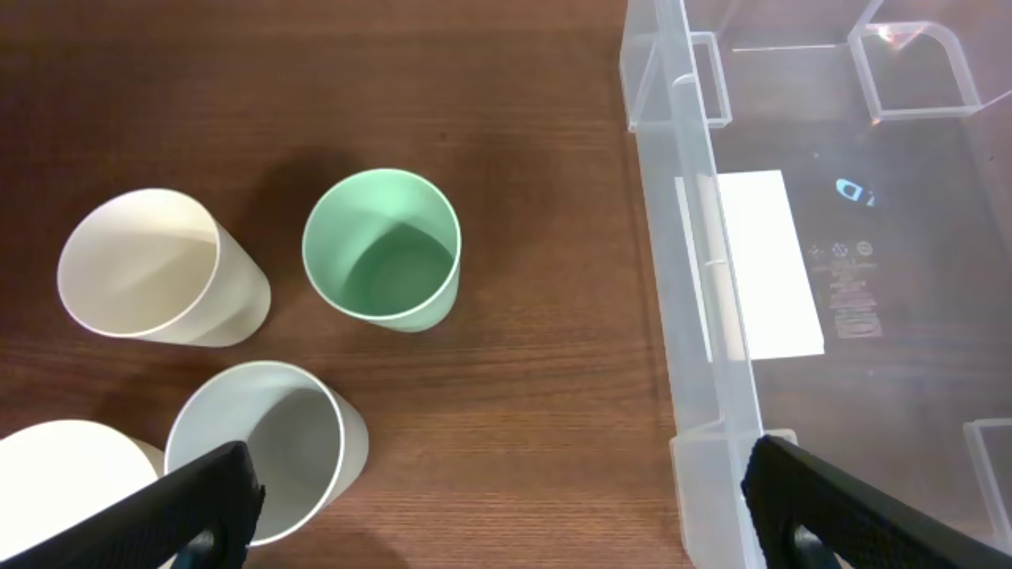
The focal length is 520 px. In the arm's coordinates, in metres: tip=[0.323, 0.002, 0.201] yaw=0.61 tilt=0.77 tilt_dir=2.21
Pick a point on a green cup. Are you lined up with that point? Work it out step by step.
Green cup: pixel (381, 237)
Going straight down, the gripper lands at: (514, 459)
Gap right in the image ~ -0.082 m
Gap up in the image ~ 0.128 m
Image right, in the arm's axes = (cos(yaw), sin(yaw)) = (cos(0.61), sin(0.61)) = (0.820, 0.573)
Image up, in the arm's axes = (-sin(yaw), cos(yaw)) = (-0.573, 0.820)
Move = gap right * image right + gap up * image up = -0.082 * (0.820, 0.573) + 0.128 * (-0.573, 0.820) = (-0.141, 0.058) m
Goal = tip + move = (0.323, 0.002) + (-0.141, 0.058) = (0.182, 0.060) m
Distance to move = sqrt((-0.141)**2 + 0.058**2) = 0.152 m
Lined up (within 0.02 m)? 0.152 >= 0.02, so no
